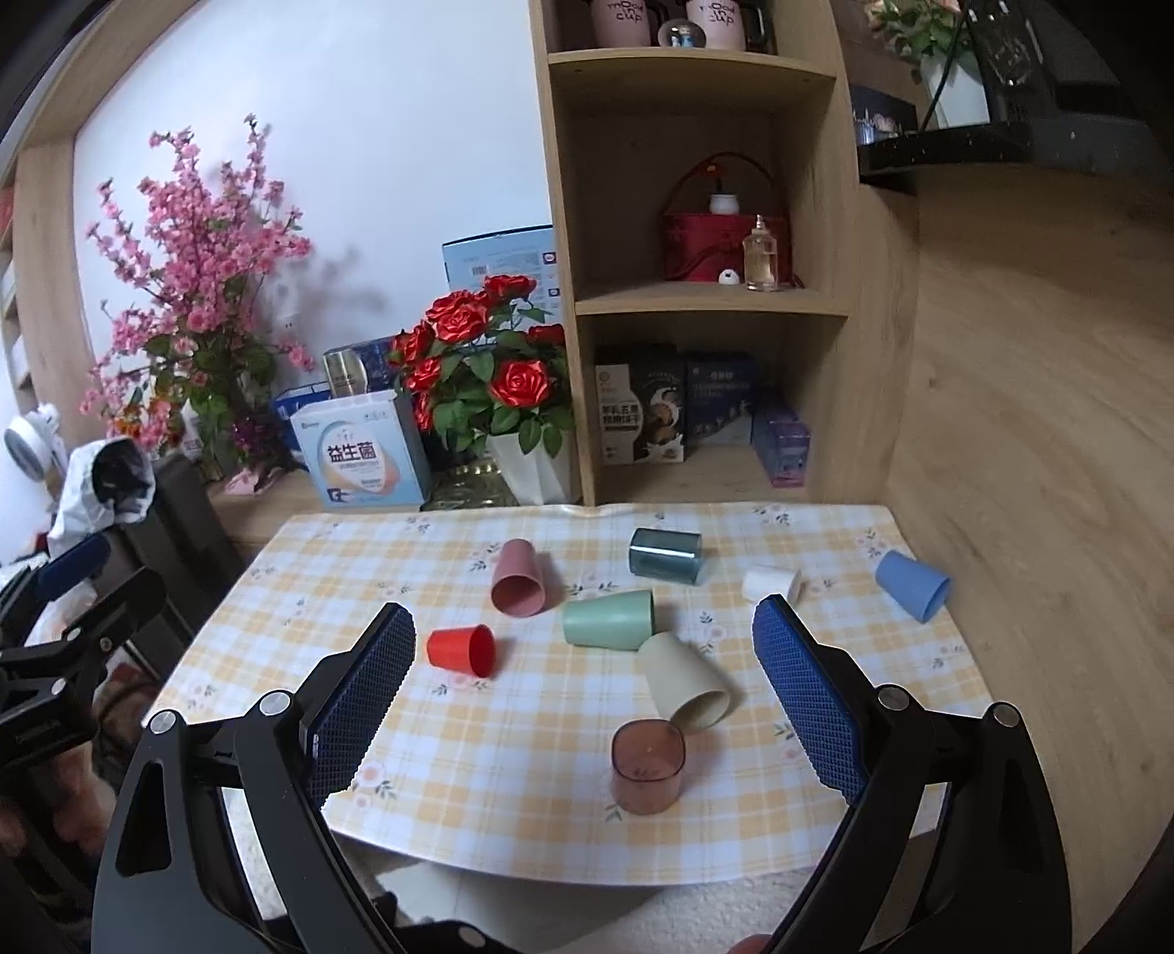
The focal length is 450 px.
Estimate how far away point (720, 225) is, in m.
0.67
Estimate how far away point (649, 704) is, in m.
0.45
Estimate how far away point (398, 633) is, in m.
0.10
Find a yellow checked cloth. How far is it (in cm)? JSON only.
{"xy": [456, 742], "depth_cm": 42.9}
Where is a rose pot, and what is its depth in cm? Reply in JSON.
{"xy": [525, 470], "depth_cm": 75.2}
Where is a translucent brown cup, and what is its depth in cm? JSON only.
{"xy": [648, 764], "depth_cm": 31.4}
